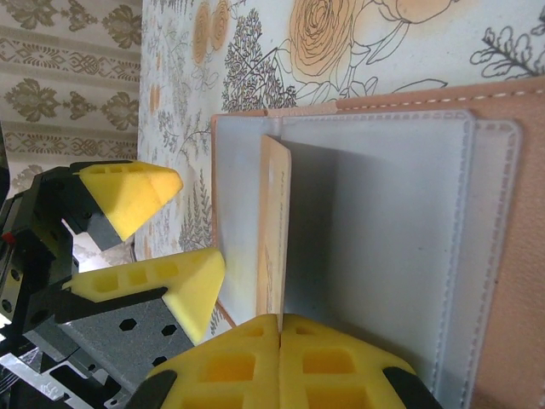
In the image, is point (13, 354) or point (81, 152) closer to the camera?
point (13, 354)

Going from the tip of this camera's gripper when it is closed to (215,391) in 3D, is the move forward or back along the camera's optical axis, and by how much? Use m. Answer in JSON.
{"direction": "back", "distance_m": 0.034}

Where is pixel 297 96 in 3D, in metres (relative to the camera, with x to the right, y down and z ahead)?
(0.008, -0.038, 0.118)

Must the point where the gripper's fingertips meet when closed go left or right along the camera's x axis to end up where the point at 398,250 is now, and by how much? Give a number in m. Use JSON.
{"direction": "right", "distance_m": 0.026}

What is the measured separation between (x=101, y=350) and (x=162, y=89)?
29.7 centimetres

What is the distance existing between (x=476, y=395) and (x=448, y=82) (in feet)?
0.198

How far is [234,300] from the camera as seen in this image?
0.532ft

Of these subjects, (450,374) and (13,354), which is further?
(13,354)

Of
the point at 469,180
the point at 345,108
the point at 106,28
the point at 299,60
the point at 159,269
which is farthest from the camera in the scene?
the point at 106,28

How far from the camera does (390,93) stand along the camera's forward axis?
8.1 cm

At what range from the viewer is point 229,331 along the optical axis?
80 millimetres

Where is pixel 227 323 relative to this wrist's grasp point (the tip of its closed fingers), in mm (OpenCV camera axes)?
(-27, 29, 86)

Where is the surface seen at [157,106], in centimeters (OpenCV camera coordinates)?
(-13.6, -11.2, 38.3)

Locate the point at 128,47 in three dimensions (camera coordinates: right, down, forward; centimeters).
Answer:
(-25.6, -27.4, 57.5)

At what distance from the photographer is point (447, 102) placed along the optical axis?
0.065 meters

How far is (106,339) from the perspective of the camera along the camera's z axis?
12.3 centimetres

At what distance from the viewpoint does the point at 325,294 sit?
0.098 m

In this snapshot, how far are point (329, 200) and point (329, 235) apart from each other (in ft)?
0.033

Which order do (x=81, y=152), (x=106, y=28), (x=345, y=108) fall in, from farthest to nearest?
(x=81, y=152) > (x=106, y=28) > (x=345, y=108)

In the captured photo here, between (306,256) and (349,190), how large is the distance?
3.0 centimetres

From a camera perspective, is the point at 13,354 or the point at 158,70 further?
the point at 158,70

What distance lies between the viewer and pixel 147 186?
229mm

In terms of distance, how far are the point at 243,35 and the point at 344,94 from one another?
9.0 centimetres

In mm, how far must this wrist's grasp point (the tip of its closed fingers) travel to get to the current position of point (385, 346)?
29

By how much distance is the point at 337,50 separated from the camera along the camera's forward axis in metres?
0.098

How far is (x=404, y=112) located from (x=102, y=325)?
0.121 meters

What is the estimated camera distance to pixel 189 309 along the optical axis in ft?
0.450
